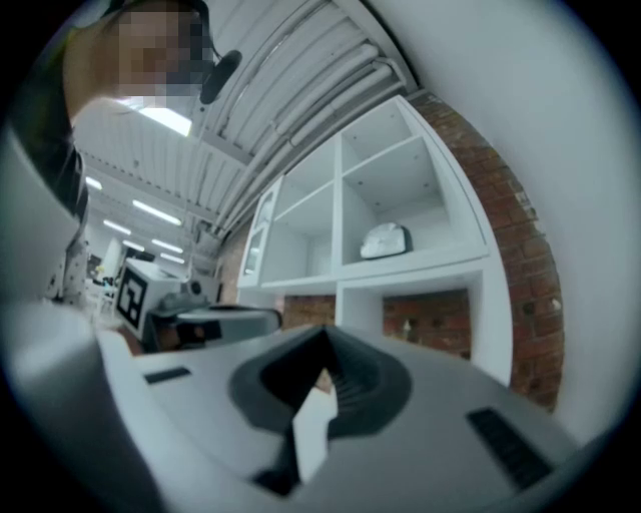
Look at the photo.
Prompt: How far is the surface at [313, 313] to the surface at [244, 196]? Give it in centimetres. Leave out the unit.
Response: 185.0

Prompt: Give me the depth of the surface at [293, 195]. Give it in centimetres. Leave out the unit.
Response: 83.9

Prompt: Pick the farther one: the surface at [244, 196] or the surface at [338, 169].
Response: surface at [244, 196]

